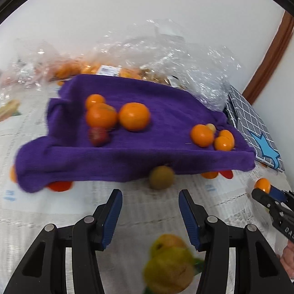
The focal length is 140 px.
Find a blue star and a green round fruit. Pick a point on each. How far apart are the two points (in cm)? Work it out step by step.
Blue star: at (265, 147), depth: about 32.5 cm
Green round fruit: at (161, 177), depth: about 14.0 cm
Difference across the image: about 34.8 cm
Depth difference = 32.5 - 14.0 = 18.5 cm
Total distance = sqrt(difference across the image^2 + depth difference^2) = sqrt(34.8^2 + 18.5^2) = 39.4 cm
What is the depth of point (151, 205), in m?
0.138
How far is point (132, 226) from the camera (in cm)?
11.7
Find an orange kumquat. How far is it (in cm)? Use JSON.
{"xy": [262, 185], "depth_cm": 16.3}
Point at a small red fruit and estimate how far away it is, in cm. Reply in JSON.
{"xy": [98, 136], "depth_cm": 15.0}
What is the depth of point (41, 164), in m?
0.092
